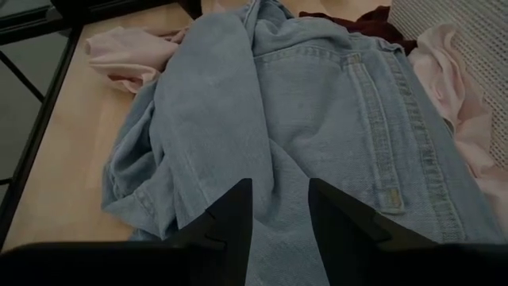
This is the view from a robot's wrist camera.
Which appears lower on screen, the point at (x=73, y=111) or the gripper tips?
The gripper tips

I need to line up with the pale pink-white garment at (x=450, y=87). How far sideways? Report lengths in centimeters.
14.9 to the right

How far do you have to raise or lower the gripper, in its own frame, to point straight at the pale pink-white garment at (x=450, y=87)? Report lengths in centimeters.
2.6 up

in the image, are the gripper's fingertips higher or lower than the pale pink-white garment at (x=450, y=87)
Lower

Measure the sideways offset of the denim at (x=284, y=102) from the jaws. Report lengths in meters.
0.013 to the right

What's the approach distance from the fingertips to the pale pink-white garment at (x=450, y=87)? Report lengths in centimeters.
11.6

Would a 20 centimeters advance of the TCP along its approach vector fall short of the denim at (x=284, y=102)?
No

